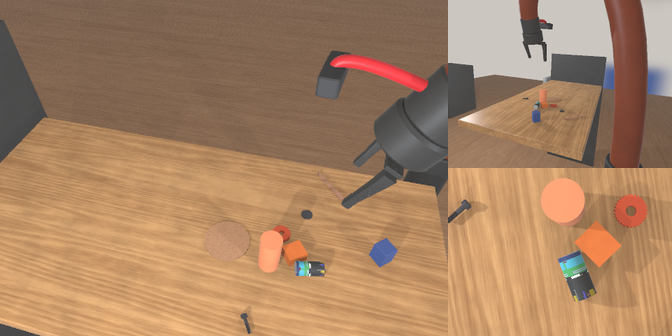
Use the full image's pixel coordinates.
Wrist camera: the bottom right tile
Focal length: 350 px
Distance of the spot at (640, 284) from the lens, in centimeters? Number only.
38.2
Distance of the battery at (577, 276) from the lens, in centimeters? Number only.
36.1
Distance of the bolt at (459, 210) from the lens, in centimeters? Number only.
38.6
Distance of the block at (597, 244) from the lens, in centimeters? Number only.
36.3
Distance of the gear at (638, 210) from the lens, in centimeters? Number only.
37.2
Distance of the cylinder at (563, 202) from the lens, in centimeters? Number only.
30.7
